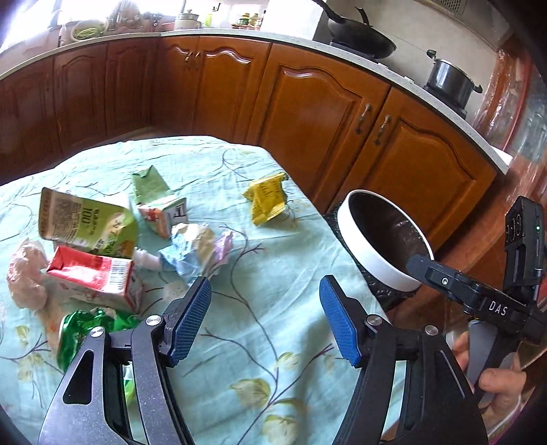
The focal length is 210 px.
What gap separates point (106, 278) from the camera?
0.416 feet

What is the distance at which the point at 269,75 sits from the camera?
0.659 metres

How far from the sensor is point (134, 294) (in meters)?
0.147

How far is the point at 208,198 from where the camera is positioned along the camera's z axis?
0.928 feet

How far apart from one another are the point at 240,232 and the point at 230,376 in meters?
0.162

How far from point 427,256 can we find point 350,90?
541 mm

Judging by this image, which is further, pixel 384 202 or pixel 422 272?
pixel 384 202

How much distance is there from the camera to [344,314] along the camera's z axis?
3.22 inches

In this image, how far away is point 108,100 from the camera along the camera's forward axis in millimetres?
882

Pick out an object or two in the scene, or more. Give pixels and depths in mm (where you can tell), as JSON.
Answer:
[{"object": "red-and-white carton", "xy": [99, 277], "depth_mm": 125}, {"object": "pinkish bag", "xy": [26, 277]}, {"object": "yellow packet", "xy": [268, 199], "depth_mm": 258}, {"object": "green pouch", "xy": [89, 223], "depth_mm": 150}, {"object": "crushed green can", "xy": [85, 329]}, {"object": "green-topped carton", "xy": [157, 202], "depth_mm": 203}]

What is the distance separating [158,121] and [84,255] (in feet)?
4.739

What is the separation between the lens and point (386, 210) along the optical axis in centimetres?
37.7

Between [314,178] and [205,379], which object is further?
[314,178]

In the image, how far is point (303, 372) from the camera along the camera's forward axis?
14.8 cm

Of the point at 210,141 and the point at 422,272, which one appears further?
the point at 210,141

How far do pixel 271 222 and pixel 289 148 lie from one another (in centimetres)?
59.1

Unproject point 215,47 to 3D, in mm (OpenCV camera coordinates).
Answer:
(-219, -820, 702)

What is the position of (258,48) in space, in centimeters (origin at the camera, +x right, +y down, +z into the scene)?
(-1.8, -68.9, 61.1)
